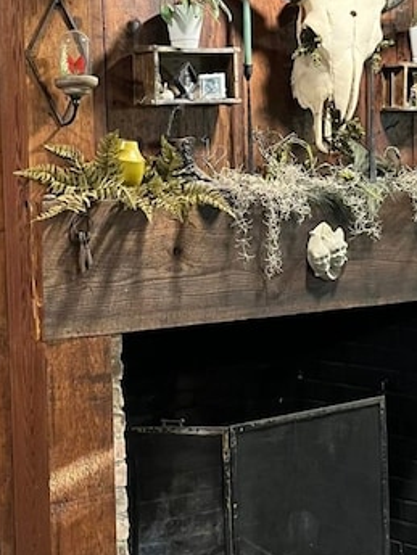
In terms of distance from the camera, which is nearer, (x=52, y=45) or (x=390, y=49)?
(x=52, y=45)

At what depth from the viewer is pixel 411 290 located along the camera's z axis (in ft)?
9.93

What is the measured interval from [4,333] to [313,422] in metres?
0.97

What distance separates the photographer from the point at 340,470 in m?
3.04

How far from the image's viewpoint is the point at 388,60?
10.3 ft

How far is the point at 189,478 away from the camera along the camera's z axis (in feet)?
9.20

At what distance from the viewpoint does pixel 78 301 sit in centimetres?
238

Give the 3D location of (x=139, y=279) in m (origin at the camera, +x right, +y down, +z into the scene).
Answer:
(-0.17, 0.00, 2.46)

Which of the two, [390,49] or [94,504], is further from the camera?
[390,49]

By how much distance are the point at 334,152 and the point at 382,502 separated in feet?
3.60

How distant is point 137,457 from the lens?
2.79m

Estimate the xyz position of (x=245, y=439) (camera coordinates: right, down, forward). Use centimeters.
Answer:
(10, 45, 278)

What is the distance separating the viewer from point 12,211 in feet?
8.07

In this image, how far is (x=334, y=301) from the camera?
284cm

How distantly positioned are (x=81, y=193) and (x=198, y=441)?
82 centimetres

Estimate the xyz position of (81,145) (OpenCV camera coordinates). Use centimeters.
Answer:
(-32, -33, 248)

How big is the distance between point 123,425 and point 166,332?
22.2 inches

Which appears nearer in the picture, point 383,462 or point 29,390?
point 29,390

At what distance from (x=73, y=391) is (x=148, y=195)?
513 mm

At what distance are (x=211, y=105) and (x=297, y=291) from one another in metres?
0.56

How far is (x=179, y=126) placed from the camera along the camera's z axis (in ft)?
8.83
